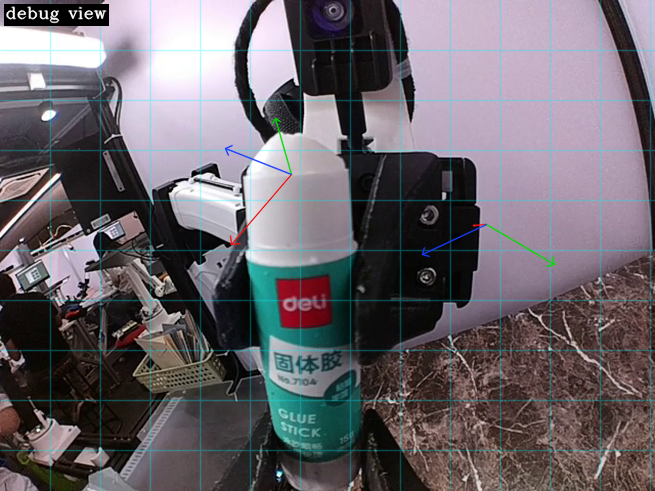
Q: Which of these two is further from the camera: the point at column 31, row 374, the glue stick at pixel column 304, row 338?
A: the point at column 31, row 374
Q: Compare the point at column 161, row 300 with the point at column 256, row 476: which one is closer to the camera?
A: the point at column 256, row 476
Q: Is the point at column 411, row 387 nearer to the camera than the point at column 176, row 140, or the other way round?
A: the point at column 411, row 387
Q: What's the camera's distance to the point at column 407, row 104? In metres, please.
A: 0.146 meters
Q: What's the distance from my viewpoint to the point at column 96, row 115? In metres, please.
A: 0.604 meters
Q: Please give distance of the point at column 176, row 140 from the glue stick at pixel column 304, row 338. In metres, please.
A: 0.658 meters
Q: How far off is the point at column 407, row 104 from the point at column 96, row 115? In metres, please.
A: 0.715 meters
